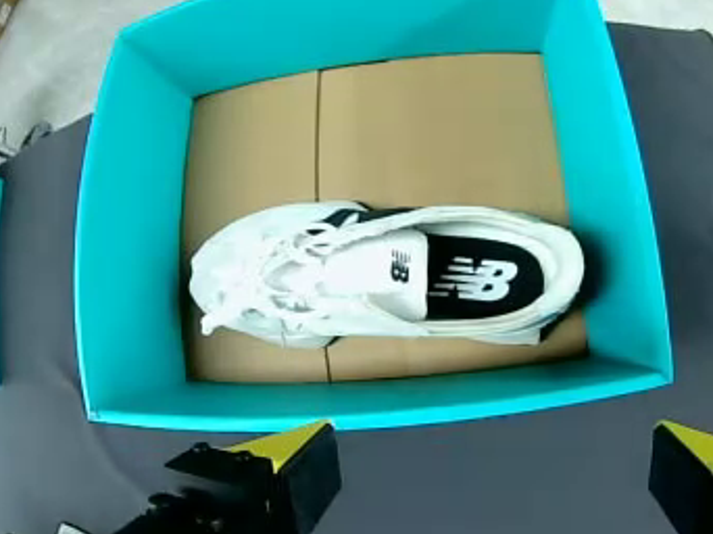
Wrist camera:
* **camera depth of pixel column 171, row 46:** 33.0 cm
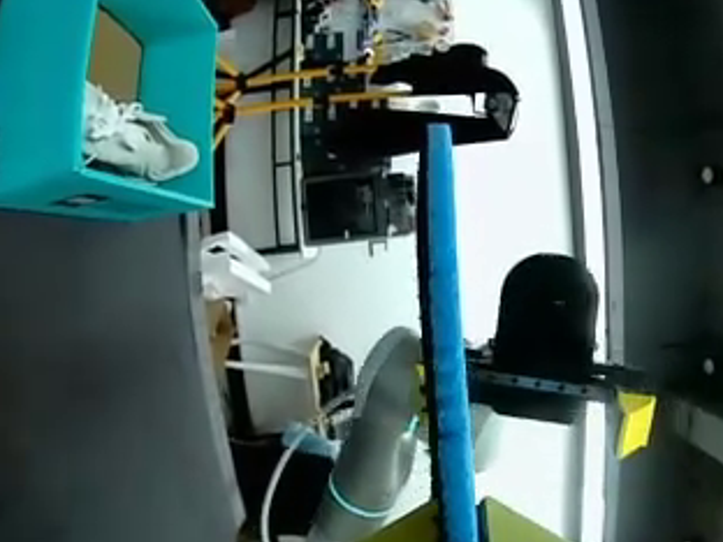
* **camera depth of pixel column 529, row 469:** 321.2 cm
